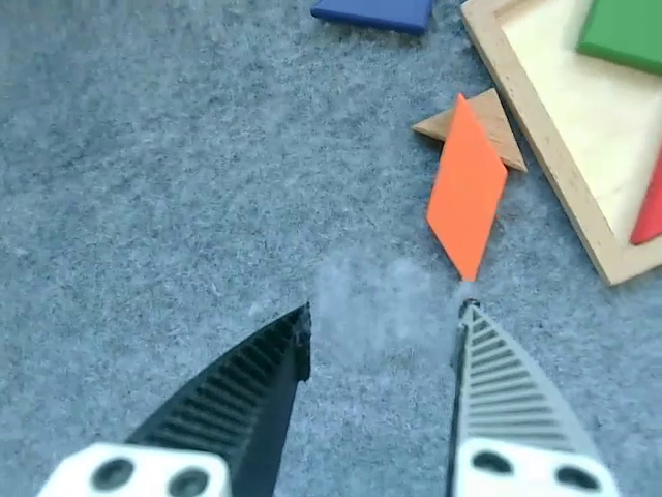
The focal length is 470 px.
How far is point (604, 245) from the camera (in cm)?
17.4
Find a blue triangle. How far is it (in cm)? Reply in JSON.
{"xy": [396, 18], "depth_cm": 17.8}
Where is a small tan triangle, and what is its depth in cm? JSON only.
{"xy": [488, 108], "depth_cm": 17.6}
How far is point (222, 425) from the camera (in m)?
0.087
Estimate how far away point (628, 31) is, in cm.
16.4
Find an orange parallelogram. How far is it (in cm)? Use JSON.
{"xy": [472, 173], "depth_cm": 16.9}
